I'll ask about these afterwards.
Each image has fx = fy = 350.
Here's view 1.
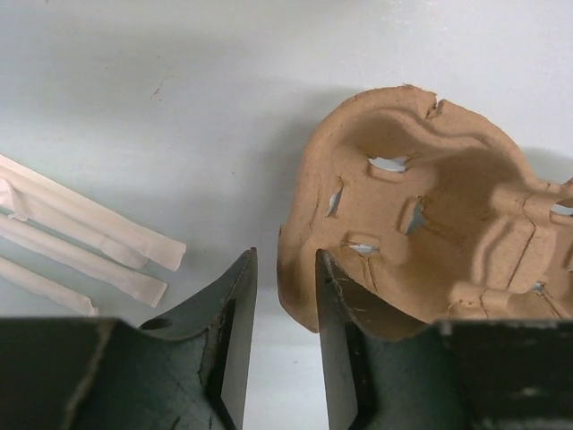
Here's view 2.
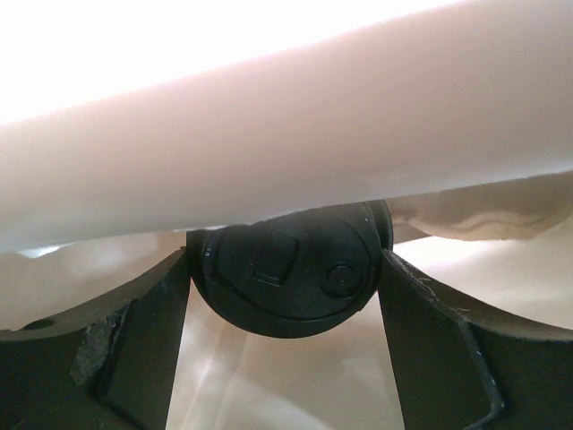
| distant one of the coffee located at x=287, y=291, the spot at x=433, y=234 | The spot at x=433, y=234. |
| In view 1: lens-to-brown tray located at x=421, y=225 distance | 17.2cm. |
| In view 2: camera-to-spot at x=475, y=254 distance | 26.2cm. |
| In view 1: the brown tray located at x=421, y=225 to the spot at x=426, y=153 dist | 4.2cm. |
